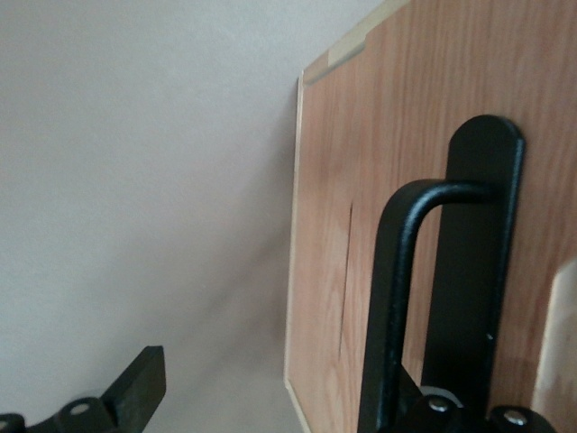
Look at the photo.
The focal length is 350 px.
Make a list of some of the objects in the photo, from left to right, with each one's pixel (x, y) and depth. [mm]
- wooden door: [380, 111], 179 mm
- black door handle: [480, 185], 104 mm

